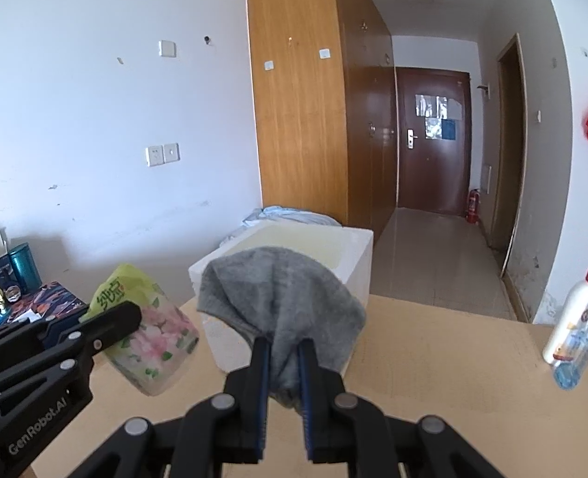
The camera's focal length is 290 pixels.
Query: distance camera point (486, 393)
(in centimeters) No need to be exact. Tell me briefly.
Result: Looks like 27 cm.
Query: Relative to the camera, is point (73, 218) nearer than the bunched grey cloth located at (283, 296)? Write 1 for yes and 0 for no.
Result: 0
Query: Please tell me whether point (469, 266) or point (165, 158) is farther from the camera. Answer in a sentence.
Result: Point (469, 266) is farther.
